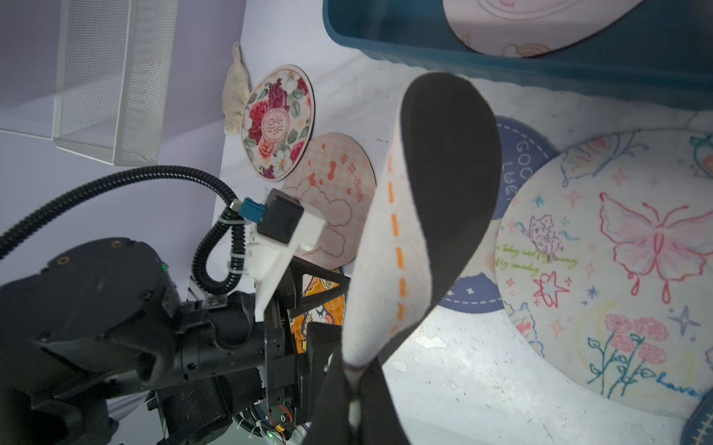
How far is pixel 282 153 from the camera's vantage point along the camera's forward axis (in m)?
0.409

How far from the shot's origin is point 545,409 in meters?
0.208

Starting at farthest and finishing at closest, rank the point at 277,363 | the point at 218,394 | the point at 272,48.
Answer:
the point at 272,48
the point at 218,394
the point at 277,363

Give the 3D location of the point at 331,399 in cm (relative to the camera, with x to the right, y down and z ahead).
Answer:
(-0.6, 4.6, 6.8)

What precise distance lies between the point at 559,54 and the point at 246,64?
488mm

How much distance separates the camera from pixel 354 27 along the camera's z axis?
0.948ft

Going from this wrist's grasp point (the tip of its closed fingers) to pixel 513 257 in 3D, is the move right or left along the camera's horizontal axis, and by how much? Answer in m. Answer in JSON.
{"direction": "right", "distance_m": 0.143}

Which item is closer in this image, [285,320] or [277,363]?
[277,363]

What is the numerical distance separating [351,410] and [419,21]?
0.332 metres

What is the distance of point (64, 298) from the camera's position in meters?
0.120

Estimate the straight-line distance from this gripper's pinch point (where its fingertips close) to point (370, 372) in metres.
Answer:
0.019

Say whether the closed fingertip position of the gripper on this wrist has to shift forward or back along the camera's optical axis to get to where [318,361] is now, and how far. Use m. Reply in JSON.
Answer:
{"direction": "forward", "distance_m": 0.081}

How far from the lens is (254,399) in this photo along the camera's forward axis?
393 mm

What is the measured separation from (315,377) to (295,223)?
0.344 feet

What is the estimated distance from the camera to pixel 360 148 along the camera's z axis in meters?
0.320

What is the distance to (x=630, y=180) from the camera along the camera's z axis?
0.181m

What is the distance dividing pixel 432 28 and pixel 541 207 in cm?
20.2

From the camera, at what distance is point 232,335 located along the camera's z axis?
19.1cm

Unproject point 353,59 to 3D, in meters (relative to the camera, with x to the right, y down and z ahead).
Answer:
(0.002, -0.196, 0.331)

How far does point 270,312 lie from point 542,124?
26.9 centimetres

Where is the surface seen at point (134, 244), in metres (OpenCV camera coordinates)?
(-0.122, 0.014, 0.140)

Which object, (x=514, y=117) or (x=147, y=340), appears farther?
(x=514, y=117)

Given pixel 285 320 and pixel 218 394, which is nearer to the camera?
pixel 285 320

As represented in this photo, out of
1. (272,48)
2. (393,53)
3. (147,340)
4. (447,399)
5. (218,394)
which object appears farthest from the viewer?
(272,48)

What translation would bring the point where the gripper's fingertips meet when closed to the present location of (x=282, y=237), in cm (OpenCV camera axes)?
(-5.4, -3.7, 9.9)

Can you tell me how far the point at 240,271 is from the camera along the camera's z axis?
0.657 feet

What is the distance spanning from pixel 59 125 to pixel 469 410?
617 mm
